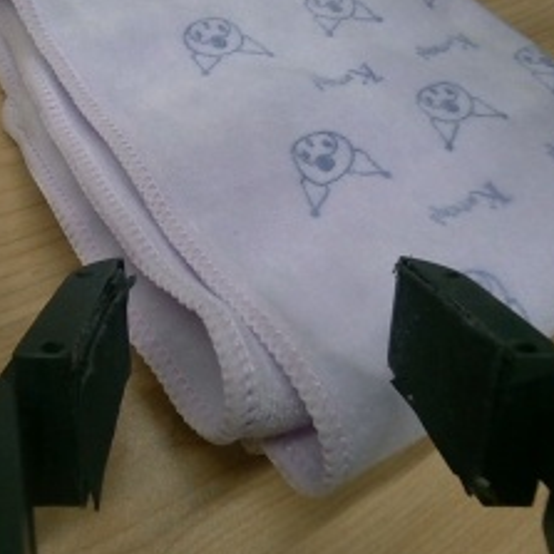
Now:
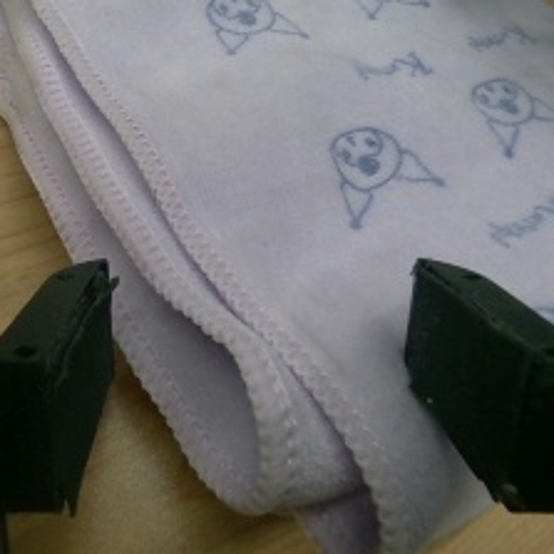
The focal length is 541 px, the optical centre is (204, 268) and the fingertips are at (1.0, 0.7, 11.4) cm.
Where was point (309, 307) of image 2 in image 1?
[273, 281]
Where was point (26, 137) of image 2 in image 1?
[33, 154]
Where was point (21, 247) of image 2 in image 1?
[33, 247]
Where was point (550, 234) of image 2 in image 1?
[482, 213]
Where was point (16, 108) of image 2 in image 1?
[24, 130]
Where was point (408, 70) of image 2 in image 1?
[361, 79]
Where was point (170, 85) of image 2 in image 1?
[153, 104]
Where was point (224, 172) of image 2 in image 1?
[200, 175]
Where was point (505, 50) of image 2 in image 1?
[449, 57]
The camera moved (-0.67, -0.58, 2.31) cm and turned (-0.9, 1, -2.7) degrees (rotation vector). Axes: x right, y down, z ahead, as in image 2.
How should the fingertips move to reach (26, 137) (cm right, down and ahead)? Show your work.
Same point in image 1: (33, 154)
Lens distortion: small
With the camera's turn undone = (33, 154) rotated by (0.9, -1, 2.7) degrees = (28, 136)
Shift in x = 28 - 26 = 2 px, too small to triangulate
Depth by eye ~ 13.6 cm
Right of the camera = (x - centre x) * depth / focal length = (26 - 204) * 13.6 / 541 = -4.5 cm
Down from the camera = (y - centre y) * depth / focal length = (137 - 268) * 13.6 / 541 = -3.3 cm
Offset = (right, down, depth) - fingertips = (-4.5, -3.3, 13.6) - (1.0, 0.7, 11.4) = (-5.5, -4.0, 2.2) cm
Would closing now pinch that exact spot? no
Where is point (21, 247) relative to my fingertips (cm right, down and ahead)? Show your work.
Same point in image 1: (33, 247)
Lens distortion: small
With the camera's turn undone = (33, 247) rotated by (0.9, -1, 2.7) degrees = (24, 230)
Shift in y = 230 - 247 = -17 px
Pixels from centre = 230 - 268 = -38 px
Depth = (focal length * move down - pixels from centre * move ahead) / shift = (541 * (-0.58) - (-38) * 2.31) / (-17) = (-313.78 - (-87.78)) / (-17) = -226 / (-17) = 13.3 cm
Right of the camera = (x - centre x) * depth / focal length = (21 - 204) * 13.3 / 541 = -4.5 cm
Down from the camera = (y - centre y) * depth / focal length = (247 - 268) * 13.3 / 541 = -0.5 cm
Offset = (right, down, depth) - fingertips = (-4.5, -0.5, 13.3) - (1.0, 0.7, 11.4) = (-5.5, -1.2, 1.9) cm
Would closing now pinch that exact spot? no
